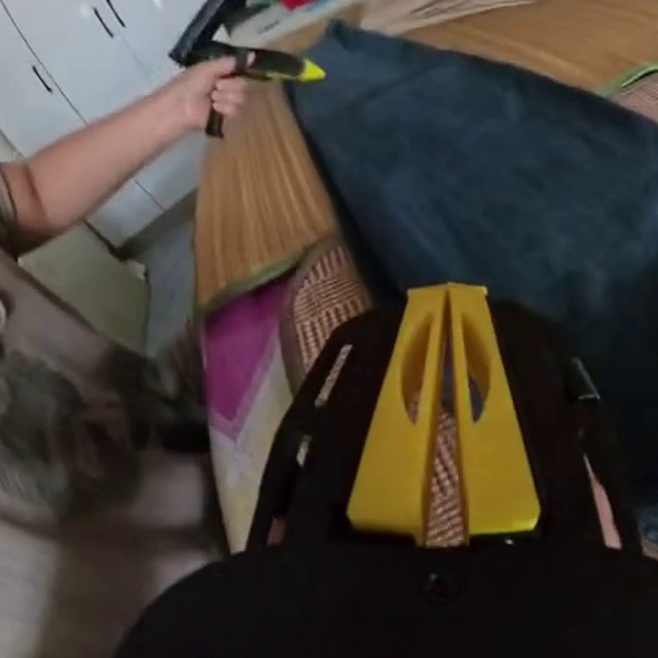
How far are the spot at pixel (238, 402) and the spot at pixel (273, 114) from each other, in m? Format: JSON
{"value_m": 0.517}
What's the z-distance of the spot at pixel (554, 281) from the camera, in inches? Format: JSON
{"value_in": 9.6}
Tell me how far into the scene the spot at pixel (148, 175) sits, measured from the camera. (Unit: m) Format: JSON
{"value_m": 2.758}
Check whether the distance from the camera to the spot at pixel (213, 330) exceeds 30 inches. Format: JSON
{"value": false}
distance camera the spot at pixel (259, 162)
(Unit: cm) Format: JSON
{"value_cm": 54.3}
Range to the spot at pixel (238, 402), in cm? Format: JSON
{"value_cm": 35.0}
